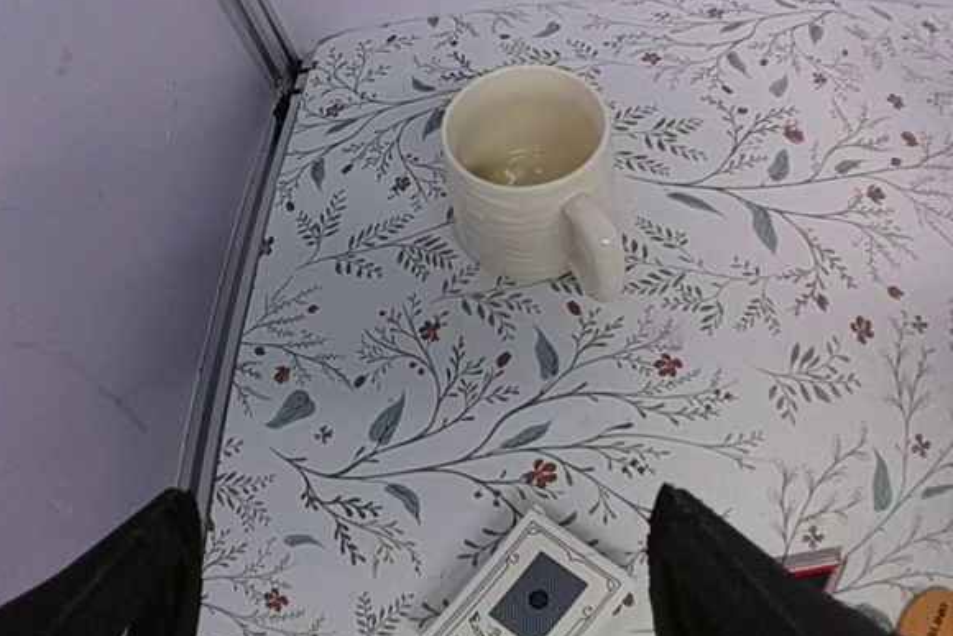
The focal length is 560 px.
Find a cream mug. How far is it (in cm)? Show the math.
Pixel: (528, 127)
Opposite edges: (518, 66), (541, 278)
Size in pixels = √((541 - 518)² + (278 - 66)²) = 213 px
True size ≈ 12.2 cm
Distance = focal length · true size / size in pixels = 560 · 12.2 / 213 = 32.1 cm
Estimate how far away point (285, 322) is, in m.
0.353
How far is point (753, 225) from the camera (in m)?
0.310
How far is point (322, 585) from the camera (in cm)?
26.1
